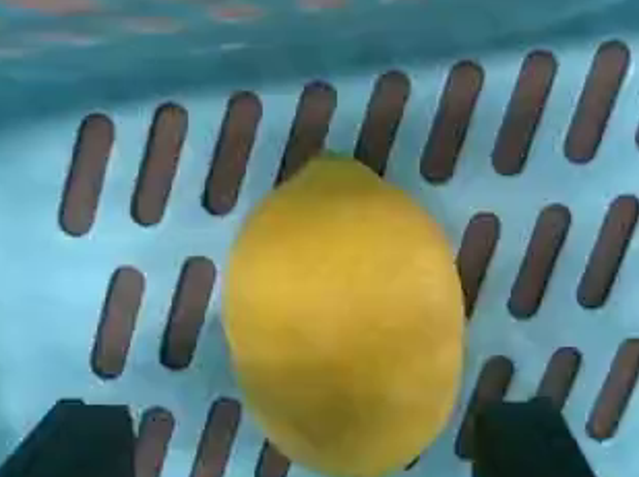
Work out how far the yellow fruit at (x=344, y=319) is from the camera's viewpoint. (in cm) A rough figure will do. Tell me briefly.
The distance between the lens and the yellow fruit at (x=344, y=319) is 19 centimeters.
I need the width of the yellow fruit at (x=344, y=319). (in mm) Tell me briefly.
Width-wise, the yellow fruit at (x=344, y=319) comes in at 74 millimeters.
